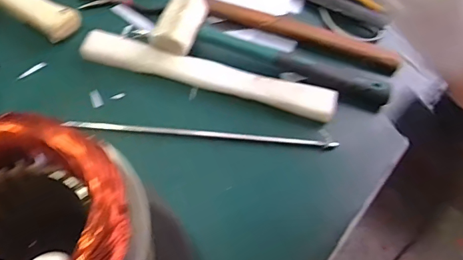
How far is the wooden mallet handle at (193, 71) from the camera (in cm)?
48.4
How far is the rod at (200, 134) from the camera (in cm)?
45.4
